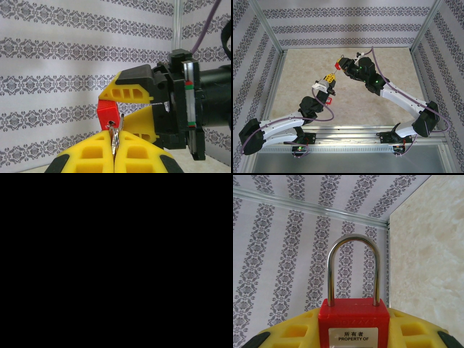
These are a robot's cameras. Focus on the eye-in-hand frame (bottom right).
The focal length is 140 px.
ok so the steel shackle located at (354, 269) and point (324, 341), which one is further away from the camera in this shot steel shackle located at (354, 269)
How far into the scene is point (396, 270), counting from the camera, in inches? 24.9
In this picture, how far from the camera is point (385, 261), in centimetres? 78.3
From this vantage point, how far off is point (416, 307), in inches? 19.3
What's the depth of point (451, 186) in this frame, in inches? 16.4
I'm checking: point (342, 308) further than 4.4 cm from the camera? Yes
